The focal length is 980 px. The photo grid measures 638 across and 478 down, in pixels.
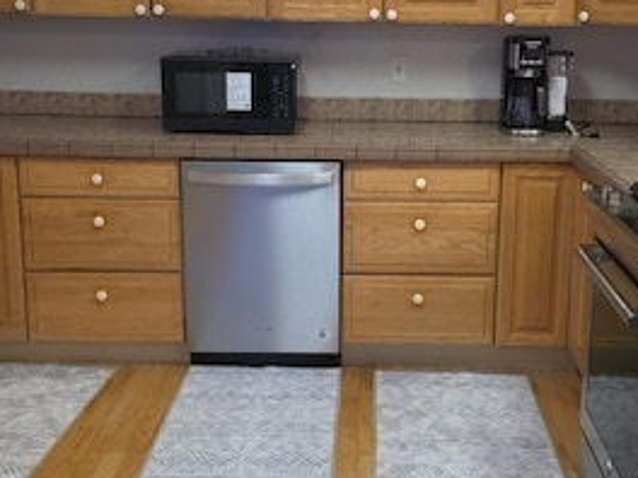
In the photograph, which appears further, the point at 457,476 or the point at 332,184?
the point at 332,184

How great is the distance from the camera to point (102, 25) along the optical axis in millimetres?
4187

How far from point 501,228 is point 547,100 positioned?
0.58 m

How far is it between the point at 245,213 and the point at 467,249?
2.82ft

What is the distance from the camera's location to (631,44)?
13.3 ft

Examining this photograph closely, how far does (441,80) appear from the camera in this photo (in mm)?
4163

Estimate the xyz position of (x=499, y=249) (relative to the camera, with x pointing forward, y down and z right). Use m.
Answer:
(3.73, 0.04, 0.69)

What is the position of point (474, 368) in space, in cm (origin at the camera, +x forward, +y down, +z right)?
(391, 52, 63)

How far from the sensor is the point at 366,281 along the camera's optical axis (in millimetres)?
3794

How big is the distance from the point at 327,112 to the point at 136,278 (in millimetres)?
1086

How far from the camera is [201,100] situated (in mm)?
3799

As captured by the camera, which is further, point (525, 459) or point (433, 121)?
point (433, 121)

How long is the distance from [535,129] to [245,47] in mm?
1267

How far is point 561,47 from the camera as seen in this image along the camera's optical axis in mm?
4085

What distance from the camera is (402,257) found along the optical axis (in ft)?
12.3

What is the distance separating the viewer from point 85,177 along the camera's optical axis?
12.3 feet

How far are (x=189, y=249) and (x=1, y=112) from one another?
46.2 inches

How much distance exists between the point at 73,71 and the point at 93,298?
105 centimetres

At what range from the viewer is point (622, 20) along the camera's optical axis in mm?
3650

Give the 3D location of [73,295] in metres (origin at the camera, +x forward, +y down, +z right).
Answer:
(3.86, 0.22, -0.95)

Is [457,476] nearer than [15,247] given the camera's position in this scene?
Yes
